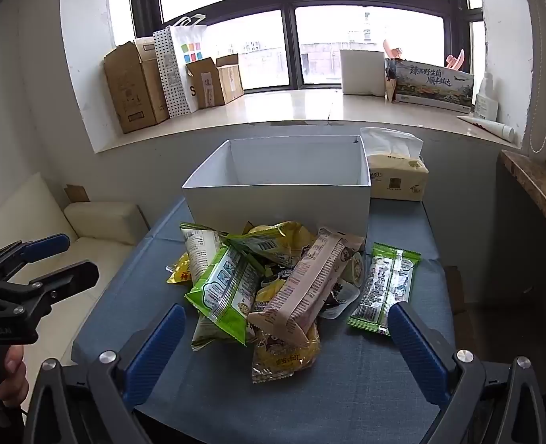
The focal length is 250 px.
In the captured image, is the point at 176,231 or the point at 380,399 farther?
the point at 176,231

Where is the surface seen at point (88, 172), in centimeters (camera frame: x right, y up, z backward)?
(-85.0, 24.0, -87.6)

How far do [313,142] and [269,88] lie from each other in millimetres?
719

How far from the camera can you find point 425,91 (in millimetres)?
625

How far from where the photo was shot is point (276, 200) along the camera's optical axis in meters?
0.348

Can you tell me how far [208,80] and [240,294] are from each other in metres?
0.883

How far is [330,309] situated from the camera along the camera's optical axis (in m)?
0.278

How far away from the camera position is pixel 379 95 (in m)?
0.752

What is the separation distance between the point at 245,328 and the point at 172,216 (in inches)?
14.84

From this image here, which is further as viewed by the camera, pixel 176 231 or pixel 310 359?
pixel 176 231

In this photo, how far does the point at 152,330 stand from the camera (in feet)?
0.262

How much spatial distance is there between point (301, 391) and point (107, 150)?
3.233 ft

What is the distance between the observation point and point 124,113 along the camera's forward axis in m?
0.855

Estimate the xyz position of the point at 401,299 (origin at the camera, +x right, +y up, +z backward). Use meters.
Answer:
(0.166, -0.099, -0.273)

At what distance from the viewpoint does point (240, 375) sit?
24.7 centimetres

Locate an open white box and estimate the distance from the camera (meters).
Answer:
(277, 202), 0.349 meters

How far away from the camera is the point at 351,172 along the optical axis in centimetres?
49.8

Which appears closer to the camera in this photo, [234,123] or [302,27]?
[234,123]
